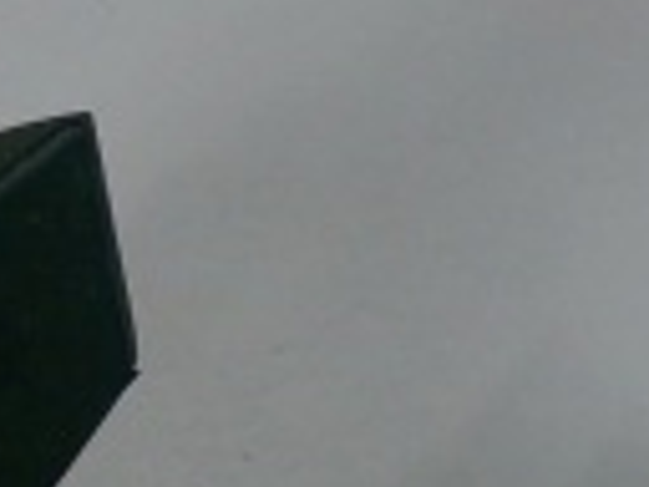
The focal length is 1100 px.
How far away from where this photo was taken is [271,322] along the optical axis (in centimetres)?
15.6

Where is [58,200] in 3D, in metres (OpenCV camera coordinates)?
(-0.019, -0.003, 0.089)

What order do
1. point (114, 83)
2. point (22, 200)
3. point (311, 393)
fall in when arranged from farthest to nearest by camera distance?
1. point (114, 83)
2. point (311, 393)
3. point (22, 200)

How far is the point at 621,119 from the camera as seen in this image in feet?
0.54

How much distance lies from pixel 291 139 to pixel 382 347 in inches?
1.53

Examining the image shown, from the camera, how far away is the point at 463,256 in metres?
0.16

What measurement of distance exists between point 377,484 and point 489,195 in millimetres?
45

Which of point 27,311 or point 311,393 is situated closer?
point 27,311

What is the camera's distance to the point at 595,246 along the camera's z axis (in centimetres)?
15.3

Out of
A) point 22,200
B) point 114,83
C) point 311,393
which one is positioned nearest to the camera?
point 22,200

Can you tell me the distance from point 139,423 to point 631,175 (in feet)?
0.25

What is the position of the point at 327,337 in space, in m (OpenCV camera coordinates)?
(0.001, 0.013, 0.153)

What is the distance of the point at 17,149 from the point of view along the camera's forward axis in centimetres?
8.9

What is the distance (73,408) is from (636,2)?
0.12 m

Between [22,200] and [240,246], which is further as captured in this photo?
[240,246]

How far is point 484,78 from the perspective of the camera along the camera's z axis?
17.2 cm

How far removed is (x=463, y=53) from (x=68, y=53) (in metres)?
0.06

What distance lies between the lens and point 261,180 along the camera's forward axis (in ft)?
0.56

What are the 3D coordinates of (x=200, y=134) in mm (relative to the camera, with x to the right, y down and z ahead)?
(-18, -17, 176)

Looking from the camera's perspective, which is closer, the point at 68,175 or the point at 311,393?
the point at 68,175

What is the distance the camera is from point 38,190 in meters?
0.09

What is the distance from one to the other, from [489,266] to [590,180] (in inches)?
0.82

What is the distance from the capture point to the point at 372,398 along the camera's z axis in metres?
0.15
